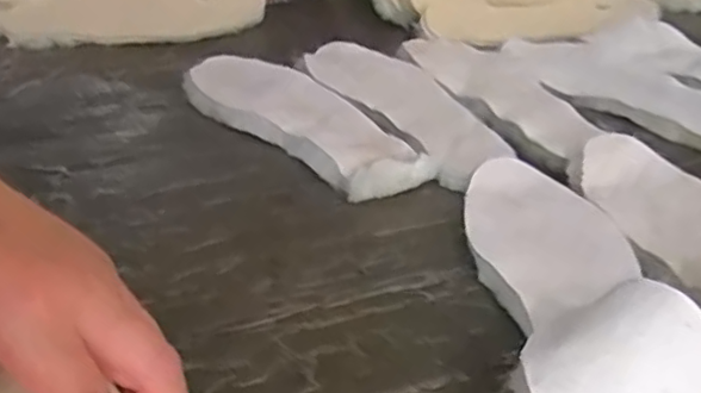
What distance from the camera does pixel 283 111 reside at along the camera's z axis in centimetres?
62.2

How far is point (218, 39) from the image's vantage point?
2.595 ft

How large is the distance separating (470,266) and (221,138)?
261 millimetres

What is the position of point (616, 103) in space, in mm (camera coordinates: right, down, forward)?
(236, -83, 644)

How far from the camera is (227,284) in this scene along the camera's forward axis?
0.45 metres

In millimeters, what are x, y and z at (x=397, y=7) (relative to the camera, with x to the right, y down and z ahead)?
(52, -209, 805)

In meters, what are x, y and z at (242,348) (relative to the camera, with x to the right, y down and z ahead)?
(-0.059, 0.083, 0.395)

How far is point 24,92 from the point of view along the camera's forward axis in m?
0.72

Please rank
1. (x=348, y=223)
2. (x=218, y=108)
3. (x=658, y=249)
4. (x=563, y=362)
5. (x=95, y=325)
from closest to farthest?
1. (x=95, y=325)
2. (x=563, y=362)
3. (x=658, y=249)
4. (x=348, y=223)
5. (x=218, y=108)

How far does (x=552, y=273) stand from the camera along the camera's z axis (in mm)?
423

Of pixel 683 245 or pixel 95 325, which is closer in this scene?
pixel 95 325

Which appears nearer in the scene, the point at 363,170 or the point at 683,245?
the point at 683,245

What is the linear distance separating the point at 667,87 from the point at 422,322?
1.270 ft

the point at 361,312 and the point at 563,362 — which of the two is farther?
the point at 361,312

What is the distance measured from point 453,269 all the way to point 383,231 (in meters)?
0.06

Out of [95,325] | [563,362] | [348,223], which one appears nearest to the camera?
[95,325]

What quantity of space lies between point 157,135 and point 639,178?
39.0 centimetres

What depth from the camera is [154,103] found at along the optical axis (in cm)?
68.7

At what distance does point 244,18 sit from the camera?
83.4cm

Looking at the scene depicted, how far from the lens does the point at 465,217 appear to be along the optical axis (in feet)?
1.58

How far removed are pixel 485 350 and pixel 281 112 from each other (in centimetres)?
30.4

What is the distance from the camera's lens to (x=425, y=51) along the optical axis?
2.393ft

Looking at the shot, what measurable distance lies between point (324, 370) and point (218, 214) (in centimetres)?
16.6
